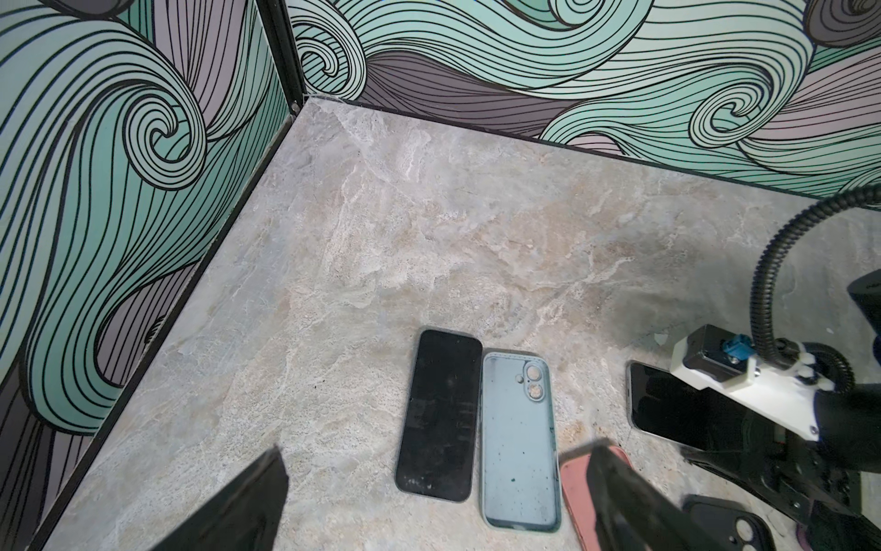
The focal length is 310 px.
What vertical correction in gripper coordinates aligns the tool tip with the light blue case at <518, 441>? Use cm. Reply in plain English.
The up/down offset of the light blue case at <518, 441> from the tool axis, in the tool frame, is 18.3 centimetres down.
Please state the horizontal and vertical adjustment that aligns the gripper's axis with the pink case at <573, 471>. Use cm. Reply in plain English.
To line the gripper up with the pink case at <573, 471> in its own frame, it should move 13.9 centimetres to the right and 20.1 centimetres down.
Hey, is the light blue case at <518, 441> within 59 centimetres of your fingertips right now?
yes
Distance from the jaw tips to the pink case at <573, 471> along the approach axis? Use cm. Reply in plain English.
In the pointing direction, the distance still to close between the jaws and the pink case at <573, 471> is 13.0 centimetres.
